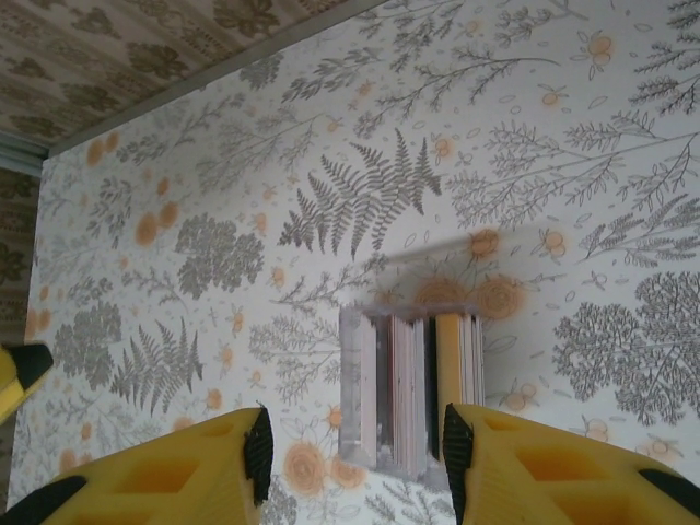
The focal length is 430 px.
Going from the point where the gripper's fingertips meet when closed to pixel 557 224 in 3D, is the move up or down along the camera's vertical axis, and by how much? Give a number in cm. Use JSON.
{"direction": "up", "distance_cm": 6.0}

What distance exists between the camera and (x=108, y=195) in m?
0.552

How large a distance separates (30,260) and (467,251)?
0.720m

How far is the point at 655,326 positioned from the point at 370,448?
0.181 metres

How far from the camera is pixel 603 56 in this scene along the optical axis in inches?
10.85

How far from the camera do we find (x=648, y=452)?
0.236m

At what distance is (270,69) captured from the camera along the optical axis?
1.413 ft

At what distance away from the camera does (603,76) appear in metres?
0.274

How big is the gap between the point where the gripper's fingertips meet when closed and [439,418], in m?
0.160

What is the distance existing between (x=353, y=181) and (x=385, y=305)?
109 millimetres

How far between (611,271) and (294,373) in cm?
24.9

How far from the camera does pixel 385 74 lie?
36.0cm

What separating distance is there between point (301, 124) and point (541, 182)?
0.222 meters

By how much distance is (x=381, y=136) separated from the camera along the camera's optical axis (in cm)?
35.4

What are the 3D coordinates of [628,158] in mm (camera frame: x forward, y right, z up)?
(261, 170, 64)

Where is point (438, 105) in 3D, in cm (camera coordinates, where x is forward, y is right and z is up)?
(33.1, 6.6, 12.2)

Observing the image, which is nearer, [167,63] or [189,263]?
[189,263]

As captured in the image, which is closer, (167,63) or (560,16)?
(560,16)

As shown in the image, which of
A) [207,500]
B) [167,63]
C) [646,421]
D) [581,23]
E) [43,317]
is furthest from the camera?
[43,317]

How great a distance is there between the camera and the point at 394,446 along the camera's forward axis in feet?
0.793

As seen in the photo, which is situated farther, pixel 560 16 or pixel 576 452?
pixel 560 16

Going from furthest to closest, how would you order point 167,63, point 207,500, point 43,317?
point 43,317, point 167,63, point 207,500

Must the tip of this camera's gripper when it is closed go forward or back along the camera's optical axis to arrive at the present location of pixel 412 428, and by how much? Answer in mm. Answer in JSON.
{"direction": "forward", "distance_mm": 145}

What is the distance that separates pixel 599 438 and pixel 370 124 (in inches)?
11.00

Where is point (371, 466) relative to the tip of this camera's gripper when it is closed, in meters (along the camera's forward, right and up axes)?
(0.174, 0.010, -0.093)

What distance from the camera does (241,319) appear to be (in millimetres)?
404

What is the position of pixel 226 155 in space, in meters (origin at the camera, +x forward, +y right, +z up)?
(0.446, -0.132, 0.111)
